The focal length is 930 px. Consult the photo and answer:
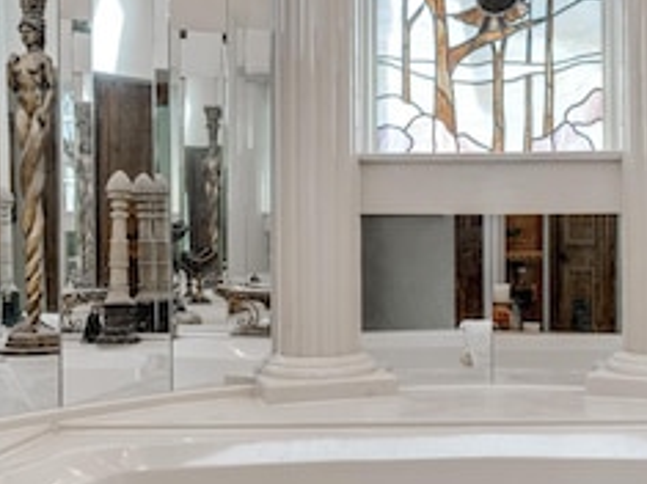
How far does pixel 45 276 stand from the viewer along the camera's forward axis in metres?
2.10

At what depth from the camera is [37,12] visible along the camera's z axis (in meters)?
2.09

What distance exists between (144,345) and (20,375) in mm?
313

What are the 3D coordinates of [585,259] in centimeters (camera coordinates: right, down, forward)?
(70, 5, 242)

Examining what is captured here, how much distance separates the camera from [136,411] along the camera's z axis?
2.15 meters

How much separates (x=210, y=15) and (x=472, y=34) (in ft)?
2.28

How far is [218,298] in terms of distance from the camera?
241 cm

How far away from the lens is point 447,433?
1844 millimetres

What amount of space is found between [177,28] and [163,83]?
14cm

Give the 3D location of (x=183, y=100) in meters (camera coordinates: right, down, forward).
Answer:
(-0.32, -0.34, 2.36)

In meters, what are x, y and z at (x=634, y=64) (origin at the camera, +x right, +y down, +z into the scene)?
(0.73, -0.42, 2.11)

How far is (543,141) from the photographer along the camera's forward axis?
2488 mm

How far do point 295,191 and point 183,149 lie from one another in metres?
0.30

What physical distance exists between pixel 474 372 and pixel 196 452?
2.94 feet

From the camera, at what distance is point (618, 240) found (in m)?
2.37

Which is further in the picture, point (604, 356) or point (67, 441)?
point (604, 356)

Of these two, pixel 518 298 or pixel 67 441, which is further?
pixel 518 298

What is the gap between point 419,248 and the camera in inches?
99.3

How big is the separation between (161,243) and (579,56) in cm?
121

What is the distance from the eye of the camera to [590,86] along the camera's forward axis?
97.5 inches
